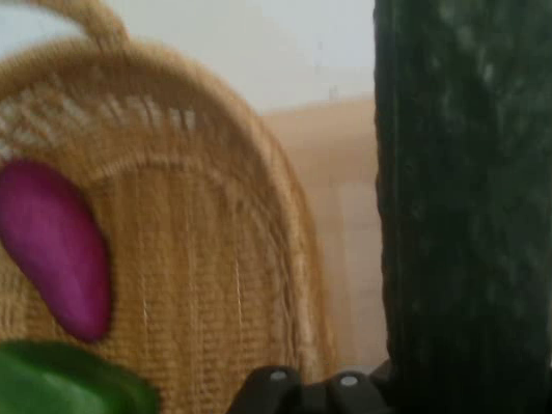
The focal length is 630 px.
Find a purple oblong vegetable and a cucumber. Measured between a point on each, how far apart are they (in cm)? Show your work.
Purple oblong vegetable: at (54, 250), depth ≈ 31.8 cm
Cucumber: at (471, 209), depth ≈ 11.3 cm
Difference across the image ≈ 16.4 cm
Depth difference = 31.8 - 11.3 = 20.5 cm
Total distance = sqrt(difference across the image^2 + depth difference^2) = sqrt(16.4^2 + 20.5^2) = 26.3 cm
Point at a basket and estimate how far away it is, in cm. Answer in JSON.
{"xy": [236, 311], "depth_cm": 31.9}
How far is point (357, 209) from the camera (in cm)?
30.6
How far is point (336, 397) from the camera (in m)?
0.134
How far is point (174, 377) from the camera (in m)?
0.326
